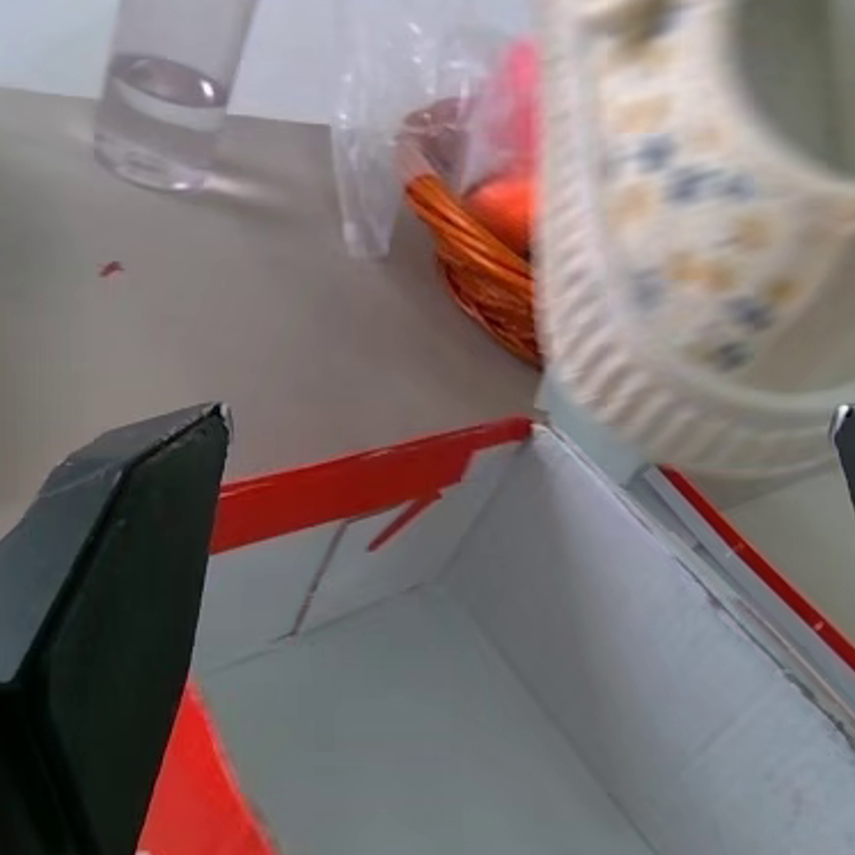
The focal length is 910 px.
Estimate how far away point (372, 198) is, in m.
0.488
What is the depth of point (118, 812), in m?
0.071
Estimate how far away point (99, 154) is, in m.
0.465
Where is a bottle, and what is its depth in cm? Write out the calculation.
Location: (175, 24)
Endpoints: (119, 6), (245, 38)
Size in pixels = sqrt((245 - 119)^2 + (38 - 6)^2) = 130 px
True size ≈ 5.9 cm
Distance from the camera = focal length * true size / size in pixels = 910 * 5.9 / 130 = 41.3 cm
